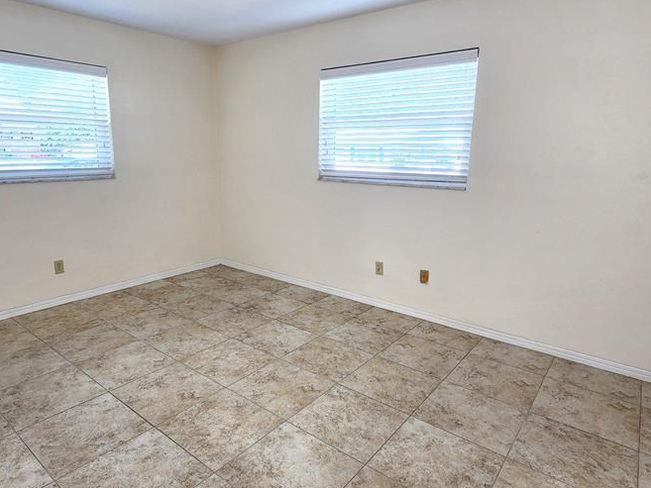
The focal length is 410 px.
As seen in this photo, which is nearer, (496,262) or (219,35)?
(496,262)

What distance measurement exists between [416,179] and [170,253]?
261 centimetres

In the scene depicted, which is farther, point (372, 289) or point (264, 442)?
point (372, 289)

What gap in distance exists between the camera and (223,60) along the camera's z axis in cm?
429

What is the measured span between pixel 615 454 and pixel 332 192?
8.45ft

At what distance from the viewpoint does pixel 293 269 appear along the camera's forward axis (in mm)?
4185

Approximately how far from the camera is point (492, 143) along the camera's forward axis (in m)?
2.90

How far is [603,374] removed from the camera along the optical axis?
2.69m

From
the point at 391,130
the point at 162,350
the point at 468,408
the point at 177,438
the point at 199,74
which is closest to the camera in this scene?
the point at 177,438

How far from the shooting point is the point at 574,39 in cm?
256

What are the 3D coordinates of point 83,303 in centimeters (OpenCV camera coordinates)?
(-213, 52, 344)

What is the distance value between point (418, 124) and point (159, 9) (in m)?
2.17

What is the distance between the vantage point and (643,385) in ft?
8.51

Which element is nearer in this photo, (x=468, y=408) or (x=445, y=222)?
(x=468, y=408)

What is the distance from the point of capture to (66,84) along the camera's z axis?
3.20m

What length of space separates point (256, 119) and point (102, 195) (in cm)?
166

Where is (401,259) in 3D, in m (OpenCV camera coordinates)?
(0.60, 0.13, 3.44)

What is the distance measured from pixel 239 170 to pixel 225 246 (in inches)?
37.5

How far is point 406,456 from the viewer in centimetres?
188

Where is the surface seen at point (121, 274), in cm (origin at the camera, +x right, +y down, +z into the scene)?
(-198, 29, 381)

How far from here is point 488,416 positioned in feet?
7.27

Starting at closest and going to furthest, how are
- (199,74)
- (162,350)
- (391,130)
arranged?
1. (162,350)
2. (391,130)
3. (199,74)

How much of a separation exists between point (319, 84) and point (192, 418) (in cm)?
286
